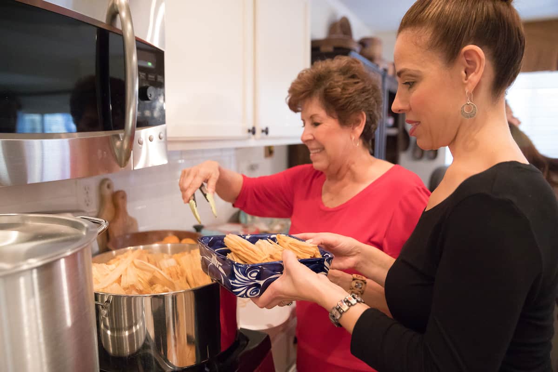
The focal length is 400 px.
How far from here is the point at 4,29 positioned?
0.59 m

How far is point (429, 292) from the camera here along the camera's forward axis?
706mm

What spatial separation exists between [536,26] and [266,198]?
3719mm

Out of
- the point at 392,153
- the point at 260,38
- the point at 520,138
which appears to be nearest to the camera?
the point at 260,38

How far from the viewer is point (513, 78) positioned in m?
0.70

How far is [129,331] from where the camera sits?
0.78 meters

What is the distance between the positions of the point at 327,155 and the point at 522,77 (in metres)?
3.59

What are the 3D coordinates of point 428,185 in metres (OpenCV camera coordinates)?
(1.56, -0.01, 4.13)

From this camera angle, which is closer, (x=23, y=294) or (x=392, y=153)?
(x=23, y=294)

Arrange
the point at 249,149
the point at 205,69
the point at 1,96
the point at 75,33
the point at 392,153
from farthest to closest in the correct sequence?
1. the point at 392,153
2. the point at 249,149
3. the point at 205,69
4. the point at 75,33
5. the point at 1,96

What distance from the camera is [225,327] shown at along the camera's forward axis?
907 mm

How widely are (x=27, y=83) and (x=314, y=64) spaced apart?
949 millimetres

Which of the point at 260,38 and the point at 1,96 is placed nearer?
the point at 1,96

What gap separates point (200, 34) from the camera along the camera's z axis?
4.49 ft

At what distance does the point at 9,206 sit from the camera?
3.62 feet

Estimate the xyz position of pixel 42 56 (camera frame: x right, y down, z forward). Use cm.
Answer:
(-40, -22, 66)

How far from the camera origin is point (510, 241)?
562 mm

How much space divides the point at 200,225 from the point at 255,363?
2.95ft

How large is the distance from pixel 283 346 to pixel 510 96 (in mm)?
3726

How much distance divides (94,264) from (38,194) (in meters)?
0.38

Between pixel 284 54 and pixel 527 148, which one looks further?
pixel 527 148

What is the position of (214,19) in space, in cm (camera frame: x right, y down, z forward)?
(-23, -60, 144)

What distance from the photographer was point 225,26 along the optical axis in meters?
1.50
